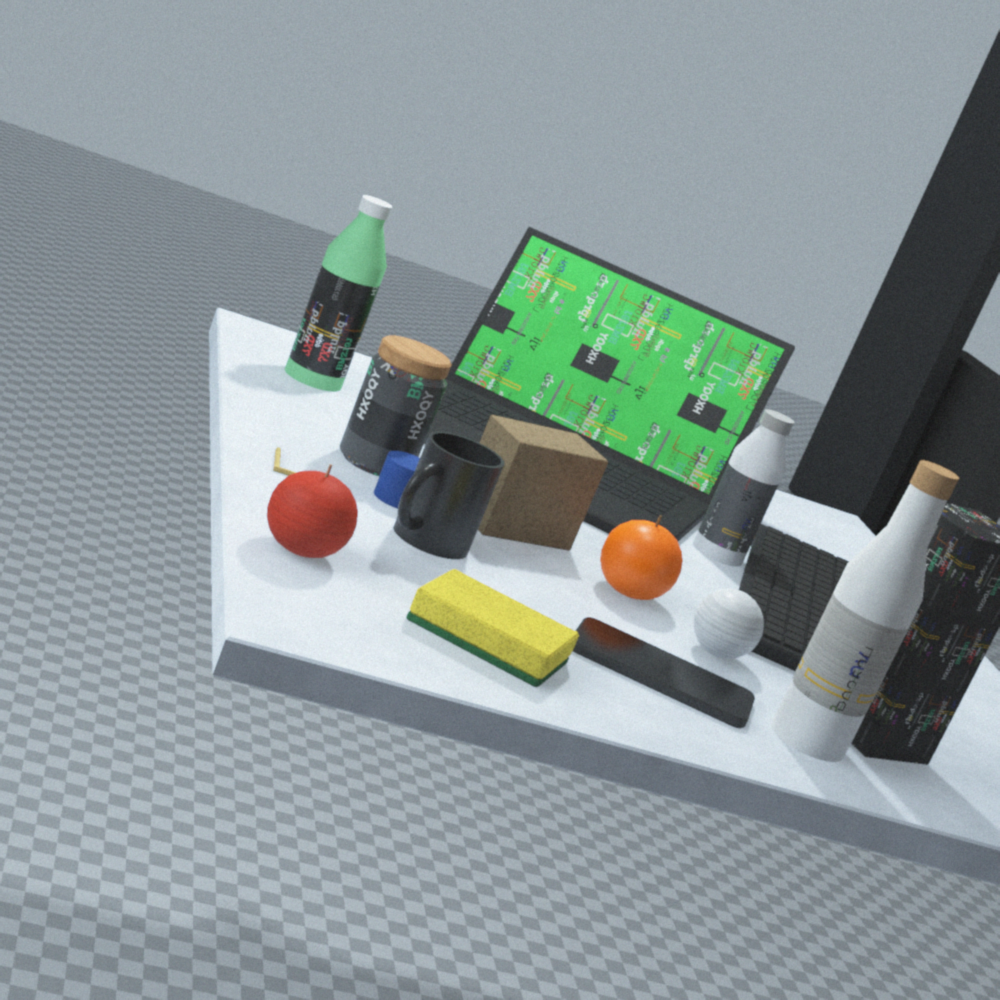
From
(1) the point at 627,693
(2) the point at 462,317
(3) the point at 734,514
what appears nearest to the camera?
(1) the point at 627,693

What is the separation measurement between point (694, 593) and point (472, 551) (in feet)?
0.760

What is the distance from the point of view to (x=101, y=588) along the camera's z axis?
2749 mm

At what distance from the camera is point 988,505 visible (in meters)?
4.331

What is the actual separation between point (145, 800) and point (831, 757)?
1.184 m

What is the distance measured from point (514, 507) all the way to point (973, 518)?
1.243ft

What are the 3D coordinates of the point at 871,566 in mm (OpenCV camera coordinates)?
(269, 48, 1258)

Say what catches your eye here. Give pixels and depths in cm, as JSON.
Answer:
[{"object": "mug", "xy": [447, 495], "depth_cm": 136.8}, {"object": "laptop", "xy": [615, 378], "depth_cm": 183.9}]

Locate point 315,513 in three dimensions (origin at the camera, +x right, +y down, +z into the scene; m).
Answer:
(-0.132, 0.010, 1.243)

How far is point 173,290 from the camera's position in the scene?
178.98 inches

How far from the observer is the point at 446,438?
1.412 meters

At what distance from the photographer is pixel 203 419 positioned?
3.687 metres

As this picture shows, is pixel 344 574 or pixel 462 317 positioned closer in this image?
pixel 344 574

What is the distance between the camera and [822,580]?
167.2 cm

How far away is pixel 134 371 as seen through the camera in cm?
380.9

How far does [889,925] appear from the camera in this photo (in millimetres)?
2698

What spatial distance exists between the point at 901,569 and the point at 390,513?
1.395 ft

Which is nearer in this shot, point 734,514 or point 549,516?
point 549,516
